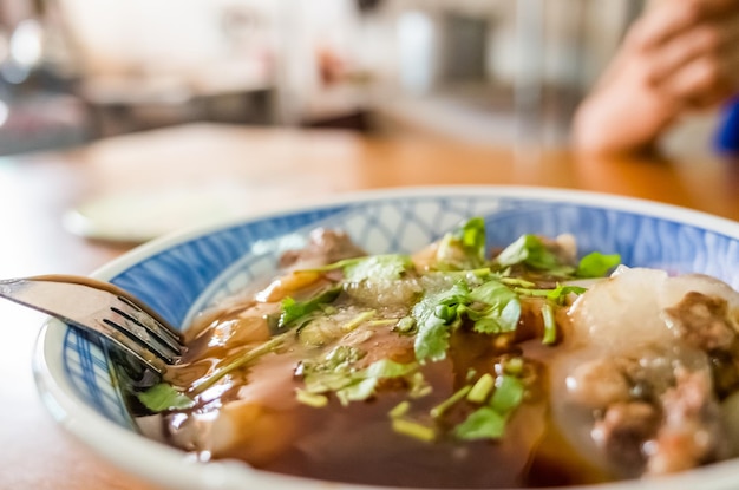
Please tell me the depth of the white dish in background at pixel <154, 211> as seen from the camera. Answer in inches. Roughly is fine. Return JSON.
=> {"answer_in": 18}
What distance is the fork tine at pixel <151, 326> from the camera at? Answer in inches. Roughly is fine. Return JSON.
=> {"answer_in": 10}
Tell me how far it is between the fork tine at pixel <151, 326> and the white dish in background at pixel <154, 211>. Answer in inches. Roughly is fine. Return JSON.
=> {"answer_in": 8}
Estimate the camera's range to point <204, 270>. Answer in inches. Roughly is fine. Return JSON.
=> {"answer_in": 12}
